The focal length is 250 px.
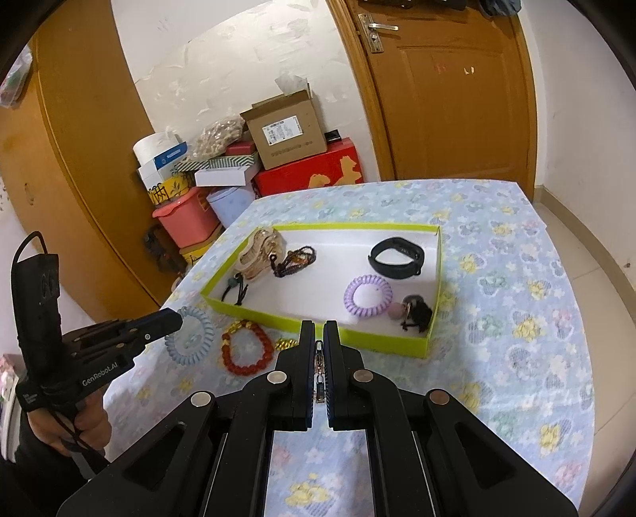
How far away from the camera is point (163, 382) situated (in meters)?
0.242

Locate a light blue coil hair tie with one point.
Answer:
(190, 336)

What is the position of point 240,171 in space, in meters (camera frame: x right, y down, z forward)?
(-0.256, -0.325, 0.766)

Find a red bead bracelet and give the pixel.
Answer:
[249,351]

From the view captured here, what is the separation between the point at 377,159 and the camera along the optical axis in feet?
3.146

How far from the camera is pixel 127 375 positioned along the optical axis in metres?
0.265

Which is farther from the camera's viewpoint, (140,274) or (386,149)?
(386,149)

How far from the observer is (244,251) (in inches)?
13.41

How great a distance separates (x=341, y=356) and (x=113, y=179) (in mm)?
1040

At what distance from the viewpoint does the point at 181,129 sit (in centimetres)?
87.8

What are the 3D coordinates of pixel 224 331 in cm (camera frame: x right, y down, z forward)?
(-11.1, 7.9, 27.9)

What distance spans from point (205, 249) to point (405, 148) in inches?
36.09

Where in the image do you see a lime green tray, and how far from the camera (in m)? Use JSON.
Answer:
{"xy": [353, 338], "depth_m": 0.204}

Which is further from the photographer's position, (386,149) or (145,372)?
(386,149)

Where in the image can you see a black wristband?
(395, 259)

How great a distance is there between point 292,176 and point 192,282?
1.985 feet

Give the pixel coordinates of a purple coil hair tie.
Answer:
[367, 296]

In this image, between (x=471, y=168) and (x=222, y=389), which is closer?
(x=222, y=389)

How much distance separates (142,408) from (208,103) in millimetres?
1093

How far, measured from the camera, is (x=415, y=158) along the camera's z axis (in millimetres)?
911

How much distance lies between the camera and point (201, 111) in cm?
83.2

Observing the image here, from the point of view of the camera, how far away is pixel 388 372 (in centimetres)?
18.7
